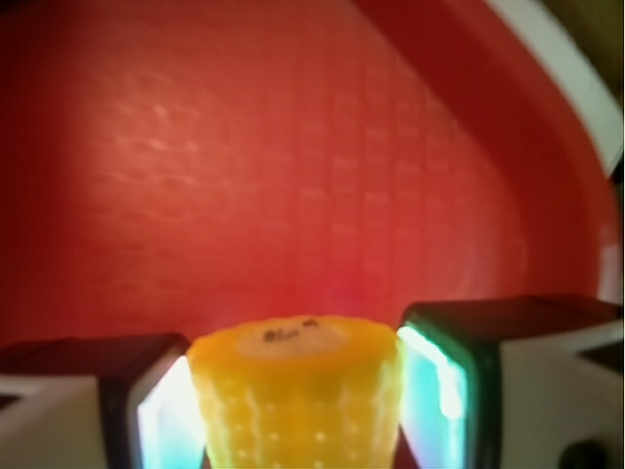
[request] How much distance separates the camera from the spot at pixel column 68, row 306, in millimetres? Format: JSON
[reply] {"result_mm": 80}
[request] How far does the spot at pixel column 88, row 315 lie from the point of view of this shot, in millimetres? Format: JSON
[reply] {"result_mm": 81}
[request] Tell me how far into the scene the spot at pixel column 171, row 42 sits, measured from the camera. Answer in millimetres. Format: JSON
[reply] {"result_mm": 83}
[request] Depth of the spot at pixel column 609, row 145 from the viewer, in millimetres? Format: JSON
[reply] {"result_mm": 94}
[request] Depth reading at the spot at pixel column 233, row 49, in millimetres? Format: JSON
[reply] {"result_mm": 86}
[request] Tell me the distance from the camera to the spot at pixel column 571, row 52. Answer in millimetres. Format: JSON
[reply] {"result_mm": 95}
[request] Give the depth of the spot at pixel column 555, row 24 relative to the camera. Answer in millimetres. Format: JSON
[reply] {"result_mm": 94}
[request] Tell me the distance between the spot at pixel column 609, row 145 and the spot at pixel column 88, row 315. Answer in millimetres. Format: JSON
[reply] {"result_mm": 165}
